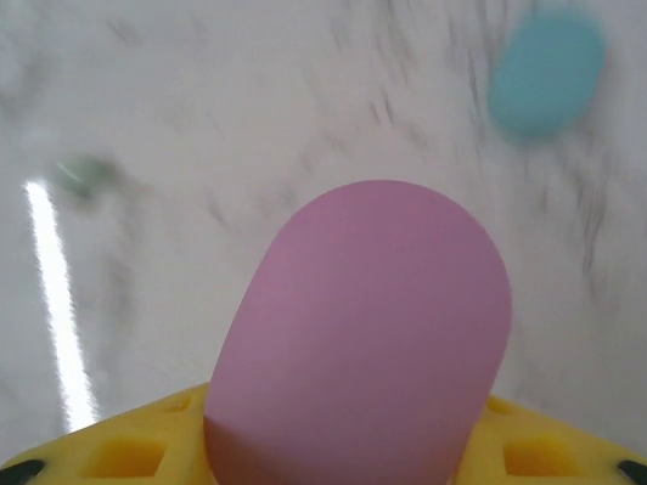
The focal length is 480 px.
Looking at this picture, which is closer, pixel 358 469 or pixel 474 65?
pixel 358 469

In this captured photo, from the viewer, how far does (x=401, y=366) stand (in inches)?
2.80

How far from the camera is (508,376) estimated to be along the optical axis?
0.20 meters

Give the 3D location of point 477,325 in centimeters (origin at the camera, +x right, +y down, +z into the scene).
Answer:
(2.3, 1.2, 7.2)

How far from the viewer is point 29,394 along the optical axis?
0.680ft

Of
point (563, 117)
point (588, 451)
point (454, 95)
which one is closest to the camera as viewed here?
point (588, 451)

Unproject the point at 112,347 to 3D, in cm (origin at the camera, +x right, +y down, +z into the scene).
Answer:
(-9.1, 4.5, 20.9)

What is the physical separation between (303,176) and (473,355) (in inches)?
6.26

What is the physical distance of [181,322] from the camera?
21.0 cm

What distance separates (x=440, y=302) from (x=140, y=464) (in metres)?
0.05

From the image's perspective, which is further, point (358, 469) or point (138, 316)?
point (138, 316)

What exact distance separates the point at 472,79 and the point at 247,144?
0.11m

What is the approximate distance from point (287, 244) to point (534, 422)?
47mm

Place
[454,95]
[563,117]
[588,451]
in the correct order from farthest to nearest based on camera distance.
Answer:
[454,95], [563,117], [588,451]

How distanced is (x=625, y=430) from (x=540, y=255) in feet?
0.25

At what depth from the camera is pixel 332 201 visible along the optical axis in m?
0.08

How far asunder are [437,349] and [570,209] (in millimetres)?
171

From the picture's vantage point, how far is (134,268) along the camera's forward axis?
0.21 metres

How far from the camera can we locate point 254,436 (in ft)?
0.24

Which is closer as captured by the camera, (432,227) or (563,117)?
(432,227)

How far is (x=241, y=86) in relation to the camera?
0.23 metres

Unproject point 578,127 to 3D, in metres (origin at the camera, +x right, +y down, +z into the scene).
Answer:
(0.118, -0.054, 0.218)

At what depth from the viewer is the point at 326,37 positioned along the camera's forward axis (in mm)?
233
